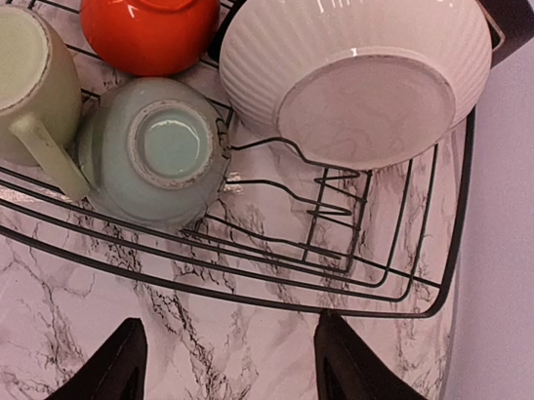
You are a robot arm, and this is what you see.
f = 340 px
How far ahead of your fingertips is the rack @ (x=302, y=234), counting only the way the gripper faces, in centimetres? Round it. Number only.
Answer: 18
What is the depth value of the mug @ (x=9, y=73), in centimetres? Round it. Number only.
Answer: 13
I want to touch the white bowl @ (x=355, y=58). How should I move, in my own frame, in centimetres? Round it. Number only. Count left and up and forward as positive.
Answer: (-7, +7, +11)
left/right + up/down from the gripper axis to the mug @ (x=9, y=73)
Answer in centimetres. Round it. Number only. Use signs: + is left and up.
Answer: (+10, +7)
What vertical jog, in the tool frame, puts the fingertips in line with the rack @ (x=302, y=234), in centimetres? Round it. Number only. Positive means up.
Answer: -11
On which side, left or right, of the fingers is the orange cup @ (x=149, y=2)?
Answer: left
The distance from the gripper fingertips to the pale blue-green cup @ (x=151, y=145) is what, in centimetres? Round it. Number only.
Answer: 13
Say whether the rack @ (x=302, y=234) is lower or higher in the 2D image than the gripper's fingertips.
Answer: higher
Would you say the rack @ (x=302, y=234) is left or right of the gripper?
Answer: right
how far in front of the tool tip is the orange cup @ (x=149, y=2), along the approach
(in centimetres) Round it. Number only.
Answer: 17
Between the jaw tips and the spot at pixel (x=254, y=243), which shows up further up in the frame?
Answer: the spot at pixel (x=254, y=243)
